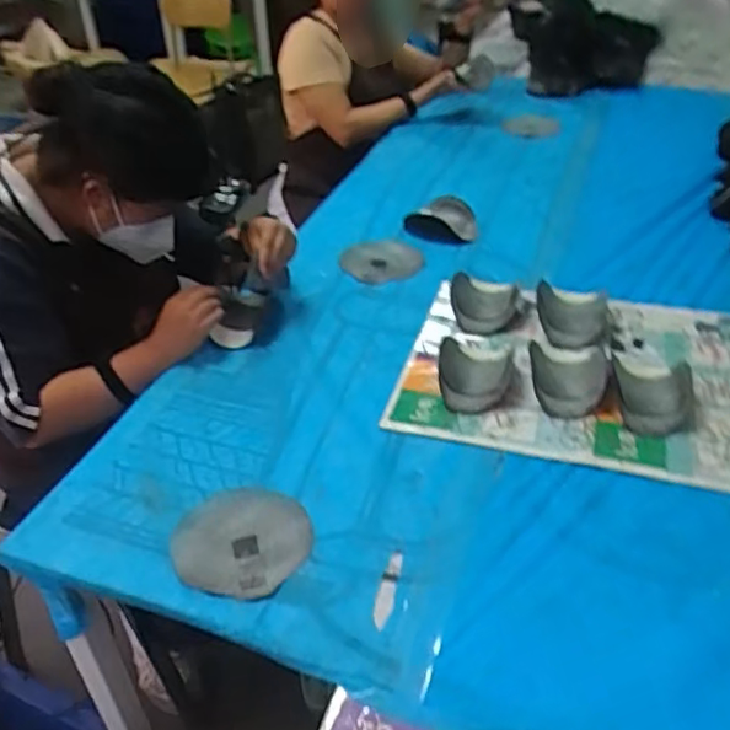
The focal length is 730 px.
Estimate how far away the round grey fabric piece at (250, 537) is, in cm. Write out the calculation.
Endpoints: (169, 543), (313, 543)
True size ≈ 15.7 cm
Apparent size = 313 - 169 = 144 px
Depth = focal length × true size / apparent size = 730 × 15.7 / 144 = 79.6 cm
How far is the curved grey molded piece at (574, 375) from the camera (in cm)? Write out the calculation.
Endpoints: (531, 377), (608, 377)
True size ≈ 10.5 cm
Apparent size = 608 - 531 = 77 px
Depth = focal length × true size / apparent size = 730 × 10.5 / 77 = 99.5 cm
